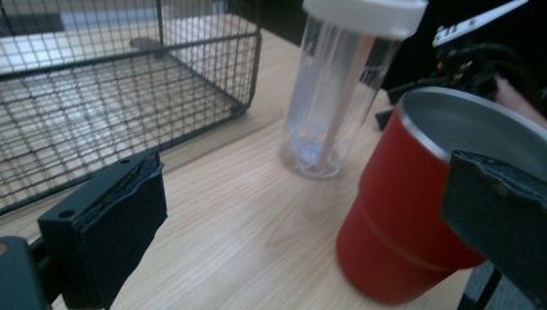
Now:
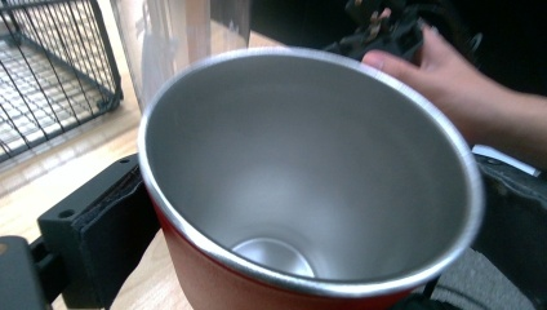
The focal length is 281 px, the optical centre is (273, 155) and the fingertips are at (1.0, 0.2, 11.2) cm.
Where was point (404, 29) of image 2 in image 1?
[484, 78]
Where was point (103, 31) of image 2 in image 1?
[257, 58]
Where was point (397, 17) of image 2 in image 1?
[479, 69]
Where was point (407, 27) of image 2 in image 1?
[487, 77]
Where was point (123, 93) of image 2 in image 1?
[251, 103]
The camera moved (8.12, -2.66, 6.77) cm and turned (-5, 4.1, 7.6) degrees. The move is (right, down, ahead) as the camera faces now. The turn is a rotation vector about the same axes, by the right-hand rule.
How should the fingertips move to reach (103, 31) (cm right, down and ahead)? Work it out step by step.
In image 1: (257, 58)
Lens distortion: small
Without the rotation = (257, 58) rotated by (5, -4.1, -7.6) degrees = (221, 33)
Parallax in x = 221 - 103 = 118 px
Pixels from centre = 221 - 273 = -52 px
Depth = (focal length * move right - pixels from centre * move ahead) / parallax = (281 * 8.12 - (-52) * 6.77) / 118 = (2281.72 - (-352.04)) / 118 = 2633.76 / 118 = 22.3 cm
Right of the camera = (x - centre x) * depth / focal length = (103 - 273) * 22.3 / 281 = -13.5 cm
Down from the camera = (y - centre y) * depth / focal length = (31 - 155) * 22.3 / 281 = -9.8 cm
Offset = (right, down, depth) - fingertips = (-13.5, -9.8, 22.3) - (1.0, 0.2, 11.2) = (-14.5, -10.0, 11.1) cm
Would the fingertips close on that exact spot? no
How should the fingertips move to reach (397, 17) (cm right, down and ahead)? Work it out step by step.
In image 1: (479, 69)
Lens distortion: small
Without the rotation = (479, 69) rotated by (5, -4.1, -7.6) degrees = (442, 21)
Parallax in x = 442 - 397 = 45 px
Pixels from centre = 442 - 273 = 169 px
Depth = (focal length * move right - pixels from centre * move ahead) / parallax = (281 * 8.12 - 169 * 6.77) / 45 = (2281.72 - 1144.13) / 45 = 1137.59 / 45 = 25.3 cm
Right of the camera: about 11.3 cm
Down from the camera: about -12.5 cm
Offset = (right, down, depth) - fingertips = (11.3, -12.5, 25.3) - (1.0, 0.2, 11.2) = (10.3, -12.7, 14.1) cm
Would the fingertips close on that exact spot? no
